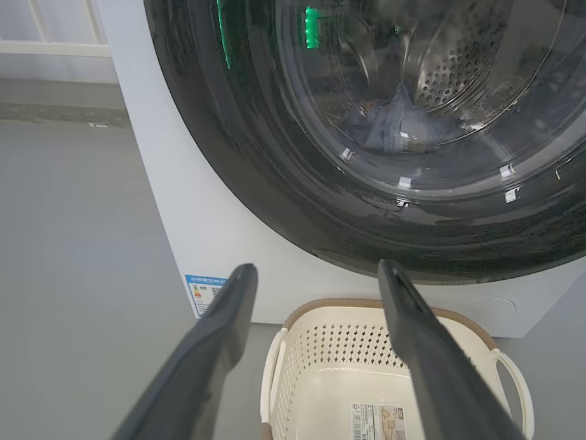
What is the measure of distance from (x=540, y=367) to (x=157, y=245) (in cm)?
73.5

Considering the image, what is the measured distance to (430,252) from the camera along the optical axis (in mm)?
329

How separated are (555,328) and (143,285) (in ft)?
2.542

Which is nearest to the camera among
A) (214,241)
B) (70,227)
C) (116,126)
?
(214,241)

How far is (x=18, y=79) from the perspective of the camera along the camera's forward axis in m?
1.023

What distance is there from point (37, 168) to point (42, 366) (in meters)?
0.529

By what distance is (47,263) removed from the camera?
0.636m

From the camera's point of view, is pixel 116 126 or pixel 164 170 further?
pixel 116 126

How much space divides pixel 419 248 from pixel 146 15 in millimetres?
324

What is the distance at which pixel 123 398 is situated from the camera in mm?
460

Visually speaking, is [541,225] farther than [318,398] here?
No

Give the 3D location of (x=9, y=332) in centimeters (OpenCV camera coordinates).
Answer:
(-45.8, 18.2, 53.1)

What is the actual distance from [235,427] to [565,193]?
1.594 ft

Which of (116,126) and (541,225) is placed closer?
(541,225)

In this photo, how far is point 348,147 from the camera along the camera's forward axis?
12.77 inches

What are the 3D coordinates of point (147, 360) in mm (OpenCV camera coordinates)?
(-222, 216, 499)

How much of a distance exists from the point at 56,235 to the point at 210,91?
60.5cm

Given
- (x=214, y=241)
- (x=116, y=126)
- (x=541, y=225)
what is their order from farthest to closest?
(x=116, y=126)
(x=214, y=241)
(x=541, y=225)

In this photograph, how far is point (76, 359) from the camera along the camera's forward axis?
502 mm

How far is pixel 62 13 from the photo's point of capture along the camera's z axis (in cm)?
86.1

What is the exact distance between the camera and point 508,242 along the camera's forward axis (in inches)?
11.88

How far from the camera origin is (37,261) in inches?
25.16

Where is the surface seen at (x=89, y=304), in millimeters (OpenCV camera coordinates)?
(-354, 147, 575)
